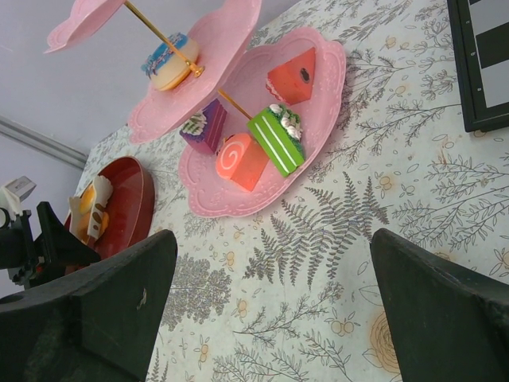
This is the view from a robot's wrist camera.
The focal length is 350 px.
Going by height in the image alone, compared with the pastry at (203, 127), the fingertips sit lower.
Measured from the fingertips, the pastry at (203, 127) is 33.6 cm away.
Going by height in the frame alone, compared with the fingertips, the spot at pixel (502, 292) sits lower.
